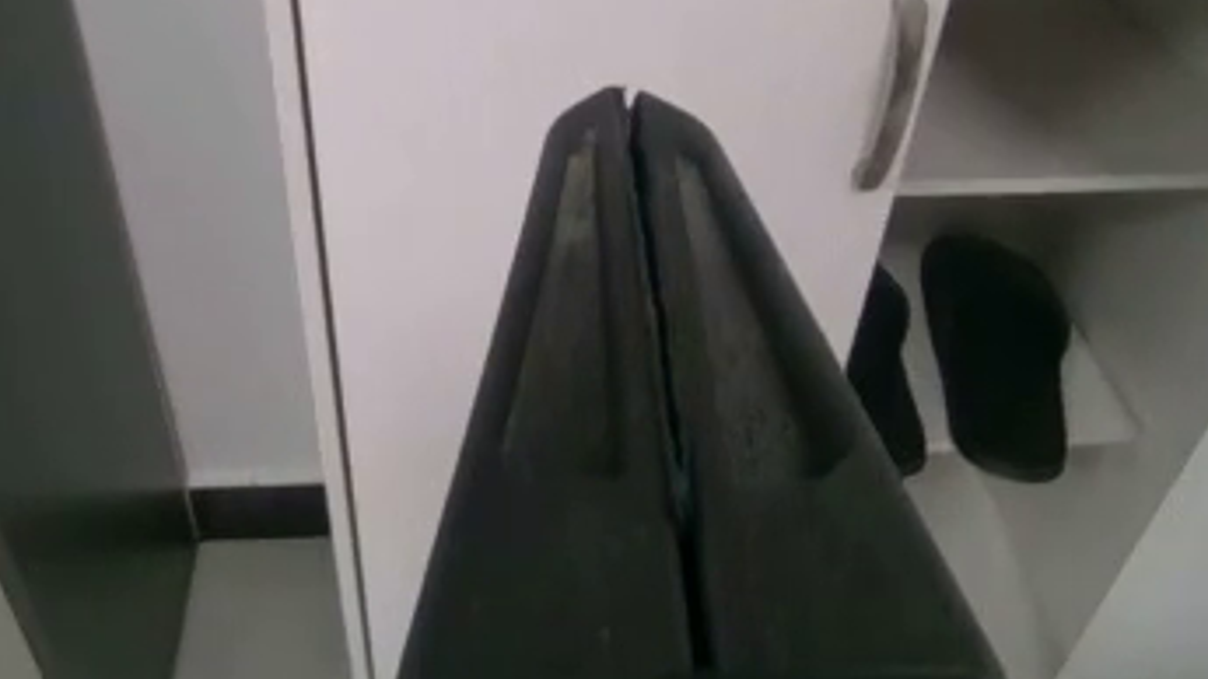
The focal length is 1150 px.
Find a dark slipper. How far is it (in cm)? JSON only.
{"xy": [996, 306], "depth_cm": 80.8}
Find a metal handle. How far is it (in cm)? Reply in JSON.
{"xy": [908, 8], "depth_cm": 47.3}
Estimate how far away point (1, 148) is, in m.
0.651
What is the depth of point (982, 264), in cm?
83.6
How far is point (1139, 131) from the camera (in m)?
0.644
